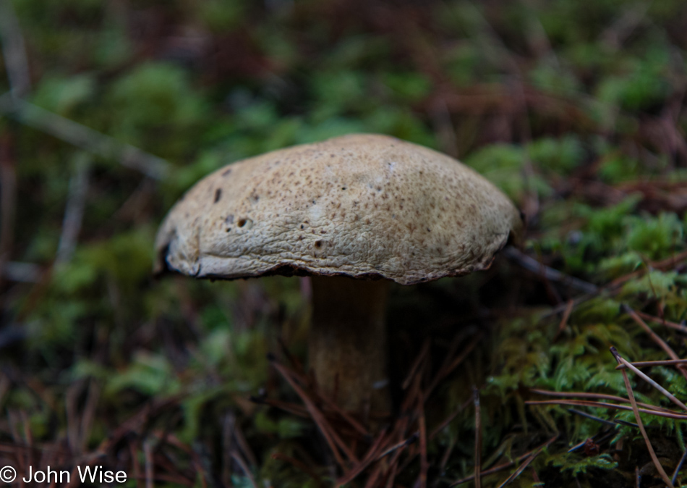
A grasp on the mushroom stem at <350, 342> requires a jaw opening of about 2 cm.
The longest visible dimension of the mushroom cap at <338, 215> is 8 cm.
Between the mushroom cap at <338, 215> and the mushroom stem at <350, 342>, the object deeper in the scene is the mushroom stem.
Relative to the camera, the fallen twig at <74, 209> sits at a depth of 26 cm.
